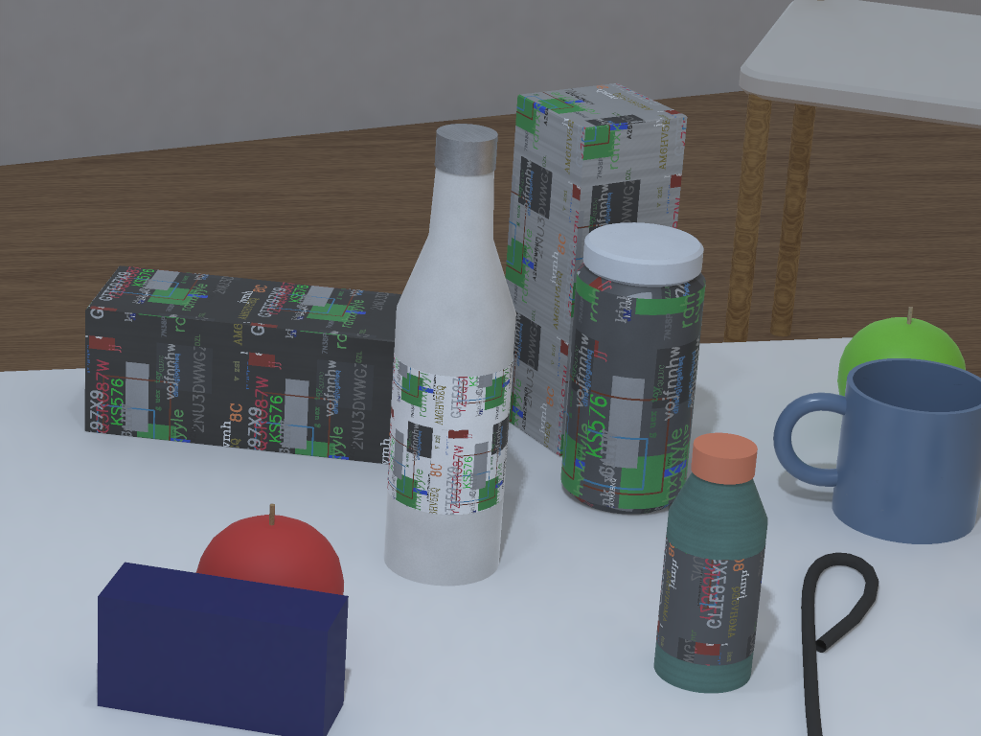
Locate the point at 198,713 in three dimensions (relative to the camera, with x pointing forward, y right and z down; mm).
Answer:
(1202, -132, 157)

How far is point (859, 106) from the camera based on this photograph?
300.4cm

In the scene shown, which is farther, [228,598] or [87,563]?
[87,563]

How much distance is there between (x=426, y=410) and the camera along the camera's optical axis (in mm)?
1313

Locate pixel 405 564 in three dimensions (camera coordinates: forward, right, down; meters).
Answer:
(1.349, -0.043, 0.100)

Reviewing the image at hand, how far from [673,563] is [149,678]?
9.83 inches

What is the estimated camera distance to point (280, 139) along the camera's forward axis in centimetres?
421.9

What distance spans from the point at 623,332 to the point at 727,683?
0.221 meters

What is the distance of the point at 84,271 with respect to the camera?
3608mm

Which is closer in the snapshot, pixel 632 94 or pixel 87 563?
pixel 87 563

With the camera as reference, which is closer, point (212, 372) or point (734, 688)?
point (734, 688)

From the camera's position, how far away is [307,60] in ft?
13.791

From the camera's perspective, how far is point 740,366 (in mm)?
1652

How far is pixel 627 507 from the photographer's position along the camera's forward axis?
4.697 feet

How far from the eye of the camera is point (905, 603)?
4.464 ft

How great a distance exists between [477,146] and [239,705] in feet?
0.956

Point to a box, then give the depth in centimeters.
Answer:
(241, 363), 146.9 centimeters

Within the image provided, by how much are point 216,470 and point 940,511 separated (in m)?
0.395
